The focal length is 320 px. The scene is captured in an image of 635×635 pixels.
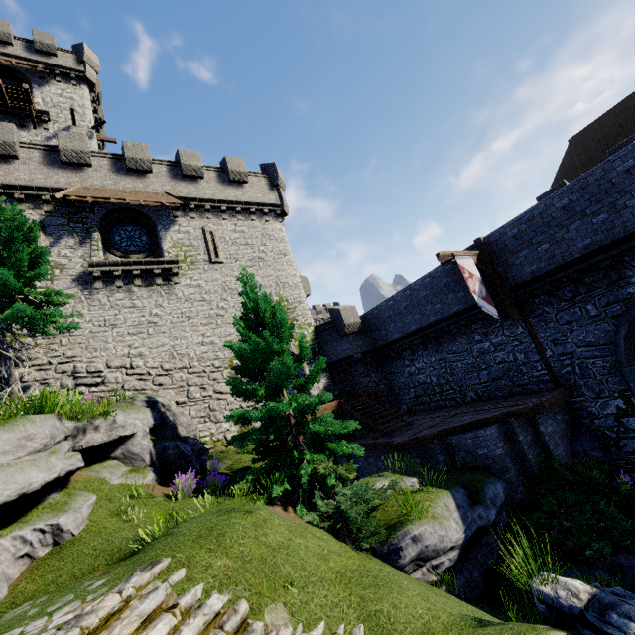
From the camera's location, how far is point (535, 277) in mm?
12742

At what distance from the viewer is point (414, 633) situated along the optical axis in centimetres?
445

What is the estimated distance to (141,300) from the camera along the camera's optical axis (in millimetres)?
16609

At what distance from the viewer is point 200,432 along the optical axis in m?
15.0

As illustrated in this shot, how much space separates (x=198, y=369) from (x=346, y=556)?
12625 mm

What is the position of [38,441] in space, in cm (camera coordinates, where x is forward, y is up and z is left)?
(643, -250, 566)

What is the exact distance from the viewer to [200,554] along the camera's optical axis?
4.76 metres

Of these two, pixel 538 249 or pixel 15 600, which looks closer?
pixel 15 600

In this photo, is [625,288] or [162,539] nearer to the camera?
[162,539]

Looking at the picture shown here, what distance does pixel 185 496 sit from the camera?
27.2 feet

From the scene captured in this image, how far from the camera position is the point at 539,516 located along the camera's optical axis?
854cm

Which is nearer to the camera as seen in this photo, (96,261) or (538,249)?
(538,249)

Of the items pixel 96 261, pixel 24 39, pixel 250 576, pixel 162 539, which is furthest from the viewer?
pixel 24 39

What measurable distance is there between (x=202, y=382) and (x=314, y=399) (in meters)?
9.55

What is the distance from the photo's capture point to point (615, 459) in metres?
11.8

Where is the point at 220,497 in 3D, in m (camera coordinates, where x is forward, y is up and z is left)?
(8.09, -4.59, 2.46)

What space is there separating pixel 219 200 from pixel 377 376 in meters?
15.5

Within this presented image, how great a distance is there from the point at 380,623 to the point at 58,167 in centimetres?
2255

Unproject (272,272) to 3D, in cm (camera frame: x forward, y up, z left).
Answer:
(2111, 300, 300)

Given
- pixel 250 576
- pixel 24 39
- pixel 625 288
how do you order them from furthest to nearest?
1. pixel 24 39
2. pixel 625 288
3. pixel 250 576

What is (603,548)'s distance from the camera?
7207 mm

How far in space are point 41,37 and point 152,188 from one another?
1873 centimetres

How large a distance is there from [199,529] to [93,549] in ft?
6.83
